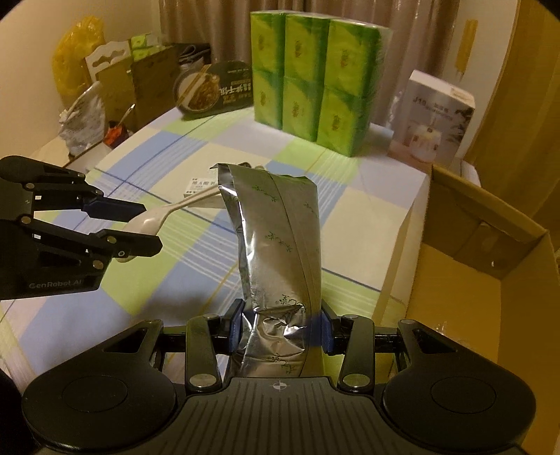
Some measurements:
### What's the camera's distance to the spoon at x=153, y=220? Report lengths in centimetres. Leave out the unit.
18.9

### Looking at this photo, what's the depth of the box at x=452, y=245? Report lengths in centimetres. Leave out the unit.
32.5

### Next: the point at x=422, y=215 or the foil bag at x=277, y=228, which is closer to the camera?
foil bag at x=277, y=228

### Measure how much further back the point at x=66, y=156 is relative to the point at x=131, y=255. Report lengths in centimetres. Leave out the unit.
69.1

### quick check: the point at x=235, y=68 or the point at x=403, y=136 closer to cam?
point at x=403, y=136

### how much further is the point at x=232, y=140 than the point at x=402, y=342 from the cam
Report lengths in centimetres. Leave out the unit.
42.9

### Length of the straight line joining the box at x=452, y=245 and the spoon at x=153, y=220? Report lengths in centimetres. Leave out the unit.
38.0

